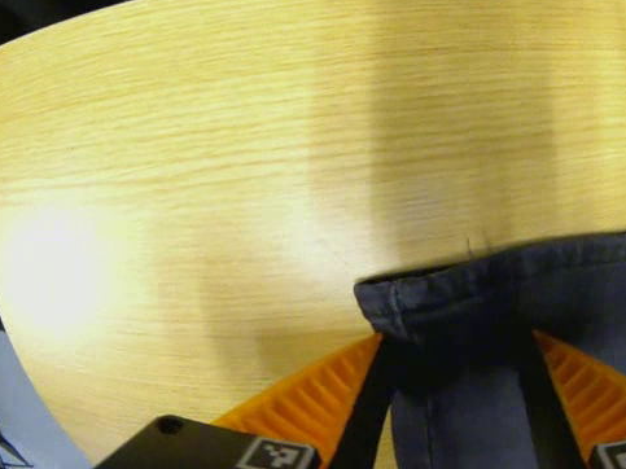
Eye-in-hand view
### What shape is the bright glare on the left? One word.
round

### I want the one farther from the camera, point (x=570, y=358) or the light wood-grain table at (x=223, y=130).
The light wood-grain table at (x=223, y=130).

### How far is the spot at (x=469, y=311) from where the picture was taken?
About 5.6 inches.

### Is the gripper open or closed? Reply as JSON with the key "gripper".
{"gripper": "open"}

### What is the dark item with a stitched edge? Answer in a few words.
a piece of dark fabric

